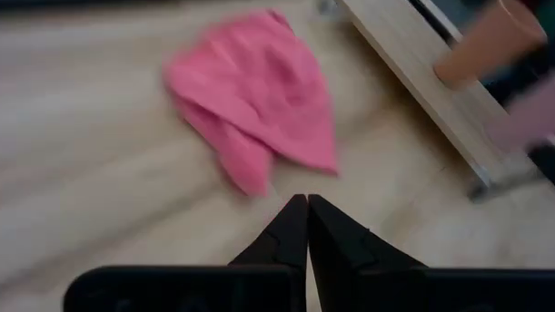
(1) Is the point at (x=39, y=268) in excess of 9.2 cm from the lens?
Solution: Yes.
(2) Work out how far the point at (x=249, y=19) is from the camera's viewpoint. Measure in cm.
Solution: The depth is 40.6 cm.
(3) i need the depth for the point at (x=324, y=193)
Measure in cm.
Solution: Approximately 34.1 cm.
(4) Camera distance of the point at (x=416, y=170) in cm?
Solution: Approximately 42.8 cm.
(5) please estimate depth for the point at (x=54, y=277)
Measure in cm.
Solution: About 20.7 cm from the camera.
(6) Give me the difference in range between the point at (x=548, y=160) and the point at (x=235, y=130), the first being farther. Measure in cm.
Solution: 30.4 cm.
